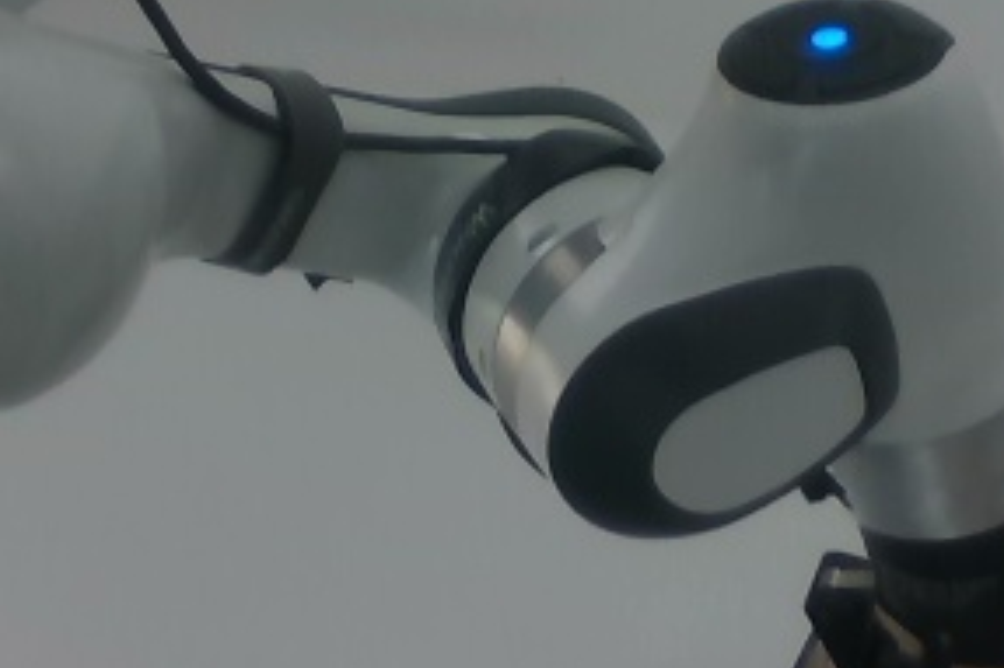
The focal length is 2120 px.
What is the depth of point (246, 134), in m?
0.653
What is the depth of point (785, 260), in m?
0.624
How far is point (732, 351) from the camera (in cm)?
61.5
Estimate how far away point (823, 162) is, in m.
0.616
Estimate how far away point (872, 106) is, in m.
0.612
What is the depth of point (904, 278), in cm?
63.8
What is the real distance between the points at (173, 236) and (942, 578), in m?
0.289
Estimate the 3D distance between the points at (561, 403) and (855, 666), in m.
0.260
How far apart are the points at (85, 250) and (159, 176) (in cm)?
4.0
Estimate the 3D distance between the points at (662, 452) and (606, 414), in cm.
2.0
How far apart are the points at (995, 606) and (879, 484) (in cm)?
7.3
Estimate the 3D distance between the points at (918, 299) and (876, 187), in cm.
4.3
